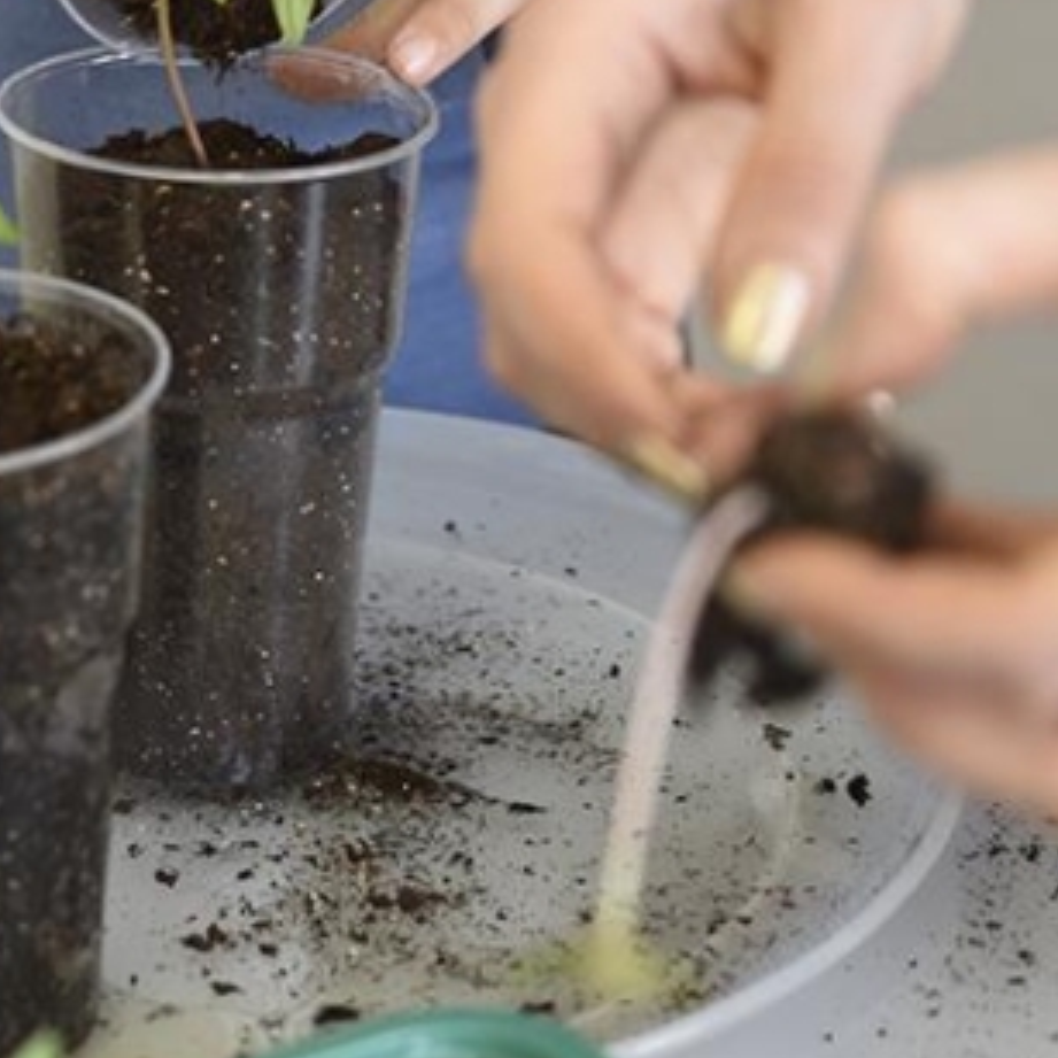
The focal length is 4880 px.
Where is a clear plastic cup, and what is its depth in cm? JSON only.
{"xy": [236, 380], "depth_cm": 100.6}
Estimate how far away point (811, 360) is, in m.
0.83
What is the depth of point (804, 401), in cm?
83.5
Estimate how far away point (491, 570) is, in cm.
113.4
